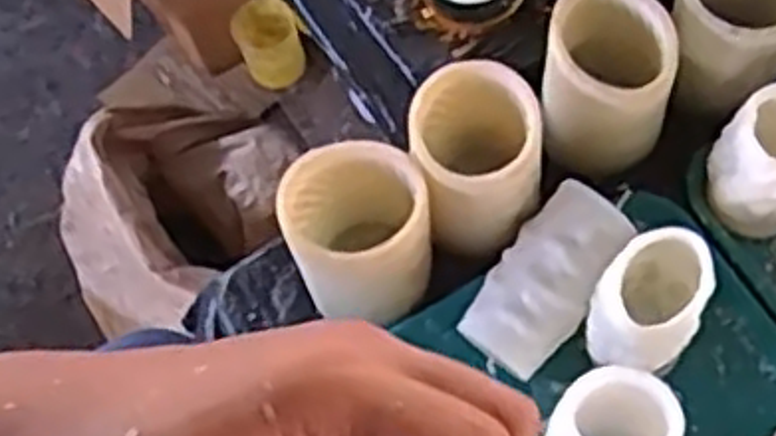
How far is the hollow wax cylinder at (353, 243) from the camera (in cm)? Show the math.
Endpoints: (353, 140), (353, 319)
Physical size ≈ 11.3 cm
Apparent size = 319 - 140 = 179 px
Focal length ≈ 1130 px
Depth = focal length · physical size / apparent size = 1130 · 11.3 / 179 = 71.3 cm
